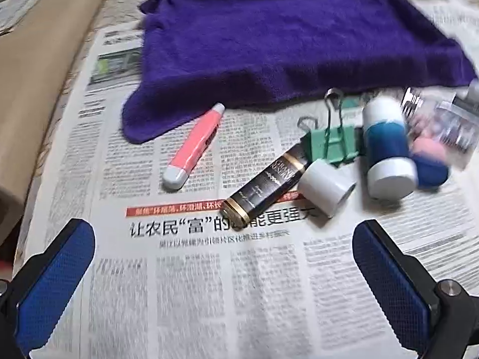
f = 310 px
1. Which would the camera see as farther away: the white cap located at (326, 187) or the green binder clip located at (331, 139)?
It's the green binder clip.
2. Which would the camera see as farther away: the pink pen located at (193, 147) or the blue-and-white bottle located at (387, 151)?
It's the pink pen.
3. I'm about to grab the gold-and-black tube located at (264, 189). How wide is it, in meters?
Somewhere near 0.024 meters.
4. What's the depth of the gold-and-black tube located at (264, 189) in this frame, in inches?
Roughly 8.3 inches from the viewpoint.
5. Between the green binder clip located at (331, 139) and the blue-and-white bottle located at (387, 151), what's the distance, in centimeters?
About 4.5 centimeters.
